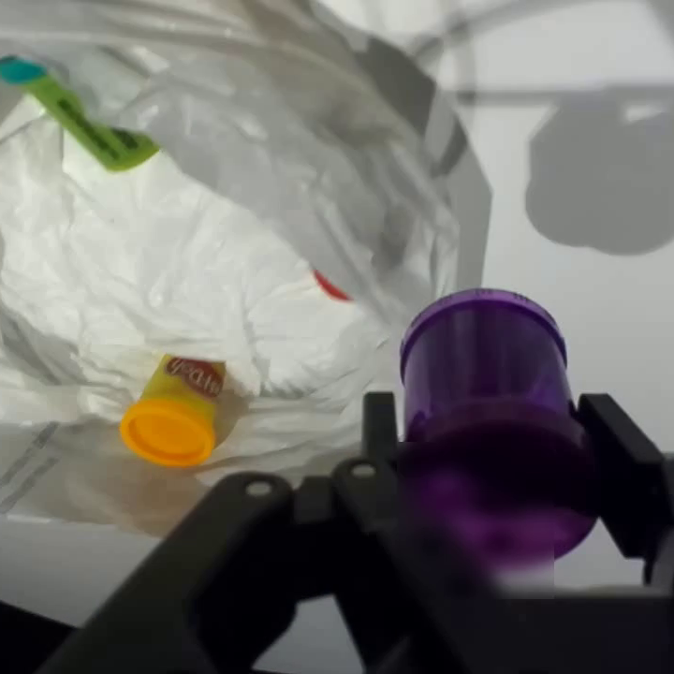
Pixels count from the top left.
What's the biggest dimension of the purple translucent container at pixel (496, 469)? 6.8 cm.
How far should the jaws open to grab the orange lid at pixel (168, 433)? 5.1 cm.
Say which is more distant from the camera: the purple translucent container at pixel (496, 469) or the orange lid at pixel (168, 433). The orange lid.
